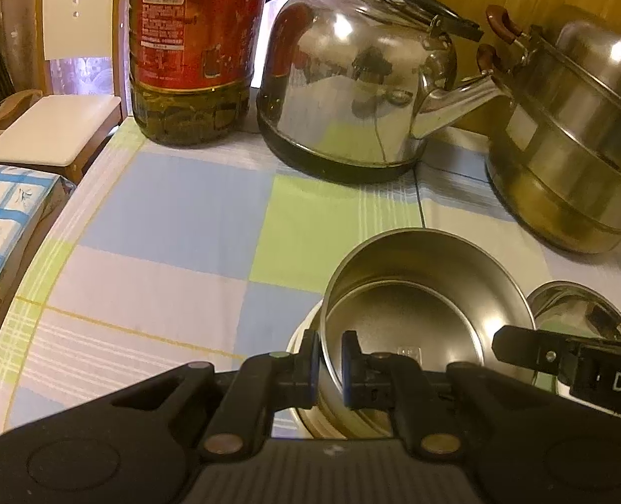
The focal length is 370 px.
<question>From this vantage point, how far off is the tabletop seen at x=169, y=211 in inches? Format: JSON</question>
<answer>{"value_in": 14.0}</answer>
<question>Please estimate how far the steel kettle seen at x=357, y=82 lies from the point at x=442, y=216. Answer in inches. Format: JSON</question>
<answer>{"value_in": 7.2}</answer>
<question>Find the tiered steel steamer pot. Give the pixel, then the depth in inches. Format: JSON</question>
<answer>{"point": [601, 142], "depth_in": 11.6}</answer>
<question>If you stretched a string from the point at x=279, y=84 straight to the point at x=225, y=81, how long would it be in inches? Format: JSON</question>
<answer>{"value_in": 2.4}</answer>
